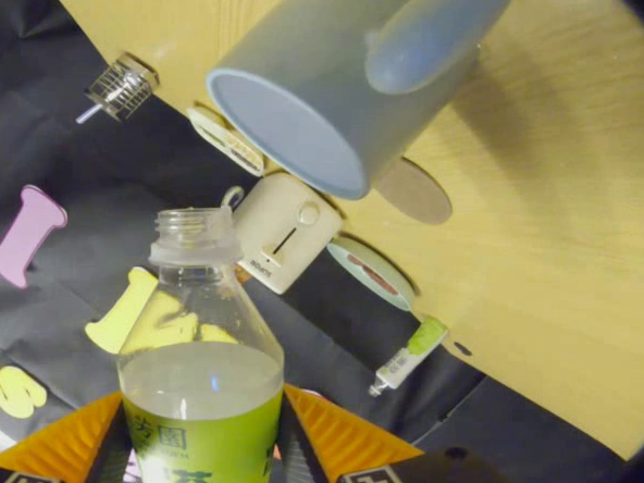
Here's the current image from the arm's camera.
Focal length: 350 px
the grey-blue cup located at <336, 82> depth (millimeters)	80
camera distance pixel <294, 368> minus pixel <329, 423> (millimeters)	775
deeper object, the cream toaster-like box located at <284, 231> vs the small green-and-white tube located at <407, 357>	small green-and-white tube
